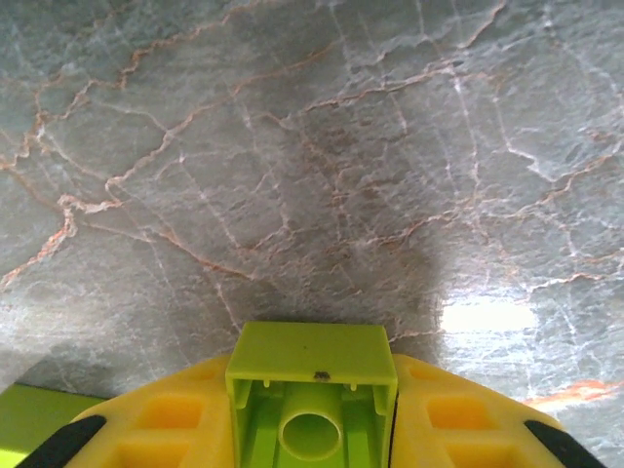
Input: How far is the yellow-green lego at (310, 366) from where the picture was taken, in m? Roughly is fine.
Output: 0.08 m
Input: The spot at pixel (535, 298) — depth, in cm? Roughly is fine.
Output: 9 cm
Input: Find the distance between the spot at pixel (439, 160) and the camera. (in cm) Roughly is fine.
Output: 8 cm
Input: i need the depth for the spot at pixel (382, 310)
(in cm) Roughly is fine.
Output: 9 cm
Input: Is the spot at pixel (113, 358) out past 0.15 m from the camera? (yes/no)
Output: no
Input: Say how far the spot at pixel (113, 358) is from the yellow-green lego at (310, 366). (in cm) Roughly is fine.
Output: 6 cm
